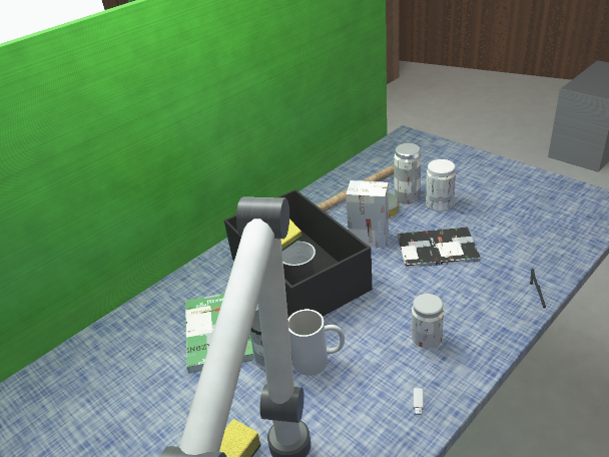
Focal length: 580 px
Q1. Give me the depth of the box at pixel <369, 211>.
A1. 1.36 m.

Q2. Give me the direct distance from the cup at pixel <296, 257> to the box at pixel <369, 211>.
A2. 0.20 m.

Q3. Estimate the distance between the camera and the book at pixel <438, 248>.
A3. 1.38 m.

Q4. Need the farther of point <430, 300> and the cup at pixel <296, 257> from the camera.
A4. The cup at pixel <296, 257>.

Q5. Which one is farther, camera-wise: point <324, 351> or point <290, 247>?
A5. Point <290, 247>.

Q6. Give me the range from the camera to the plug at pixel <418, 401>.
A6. 1.04 m.

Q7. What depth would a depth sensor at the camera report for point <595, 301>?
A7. 2.33 m.

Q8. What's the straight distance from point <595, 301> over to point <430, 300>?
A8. 1.53 m.

